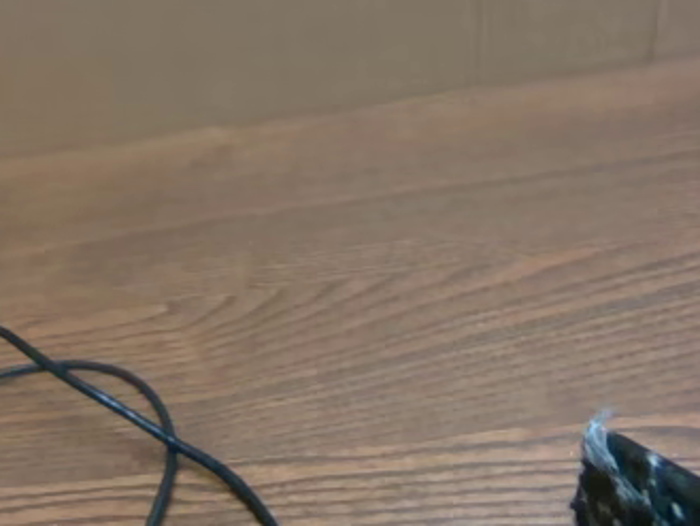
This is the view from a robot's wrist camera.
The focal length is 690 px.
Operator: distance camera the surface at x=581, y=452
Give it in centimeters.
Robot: 30.0 centimeters
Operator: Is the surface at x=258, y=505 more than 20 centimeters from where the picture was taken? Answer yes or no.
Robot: yes
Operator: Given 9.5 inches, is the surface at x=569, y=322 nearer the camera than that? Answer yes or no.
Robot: no
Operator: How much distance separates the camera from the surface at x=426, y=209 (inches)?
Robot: 18.1 inches
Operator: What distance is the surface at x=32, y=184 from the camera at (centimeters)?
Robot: 55.1 centimeters
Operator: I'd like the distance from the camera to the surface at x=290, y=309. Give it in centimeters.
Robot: 39.0 centimeters
